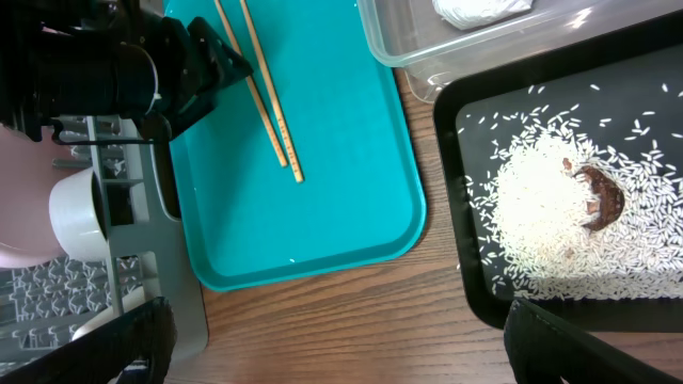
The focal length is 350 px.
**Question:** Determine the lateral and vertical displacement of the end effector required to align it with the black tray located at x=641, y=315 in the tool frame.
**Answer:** Right by 20.5 centimetres / down by 10.3 centimetres

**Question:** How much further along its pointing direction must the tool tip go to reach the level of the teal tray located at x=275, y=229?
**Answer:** 26.3 centimetres

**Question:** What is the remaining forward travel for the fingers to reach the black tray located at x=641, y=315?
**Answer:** 10.7 centimetres

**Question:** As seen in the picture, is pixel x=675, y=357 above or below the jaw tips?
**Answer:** Below

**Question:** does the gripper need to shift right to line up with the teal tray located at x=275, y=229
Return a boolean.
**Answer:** False

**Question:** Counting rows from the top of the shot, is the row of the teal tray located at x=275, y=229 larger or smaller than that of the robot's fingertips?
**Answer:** Smaller

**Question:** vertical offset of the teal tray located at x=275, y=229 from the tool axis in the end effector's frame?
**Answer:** Down by 13.0 centimetres

